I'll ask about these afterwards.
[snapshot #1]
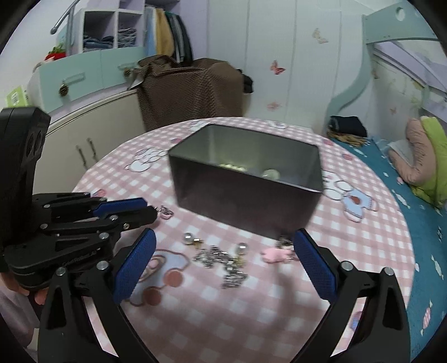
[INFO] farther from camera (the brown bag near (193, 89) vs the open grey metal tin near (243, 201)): The brown bag
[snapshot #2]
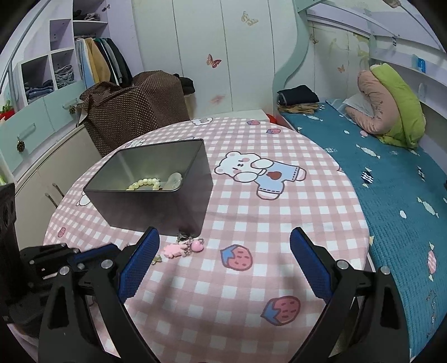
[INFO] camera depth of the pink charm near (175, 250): 15.9 centimetres
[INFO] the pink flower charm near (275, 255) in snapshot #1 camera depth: 13.8 centimetres
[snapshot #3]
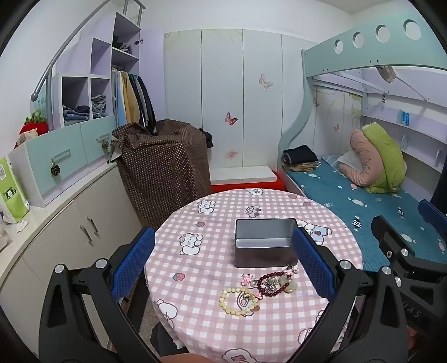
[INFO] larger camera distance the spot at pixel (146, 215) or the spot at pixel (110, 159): The spot at pixel (146, 215)
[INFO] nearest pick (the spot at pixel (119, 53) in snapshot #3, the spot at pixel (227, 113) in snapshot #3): The spot at pixel (119, 53) in snapshot #3
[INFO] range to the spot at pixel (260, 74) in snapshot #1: 122.3 centimetres
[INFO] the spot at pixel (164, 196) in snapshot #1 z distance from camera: 20.6 centimetres
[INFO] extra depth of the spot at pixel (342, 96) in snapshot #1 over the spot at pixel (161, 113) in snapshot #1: 18.7 centimetres
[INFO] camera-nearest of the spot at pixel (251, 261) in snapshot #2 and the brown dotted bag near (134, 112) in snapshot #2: The spot at pixel (251, 261) in snapshot #2
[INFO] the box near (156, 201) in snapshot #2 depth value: 14.5 centimetres
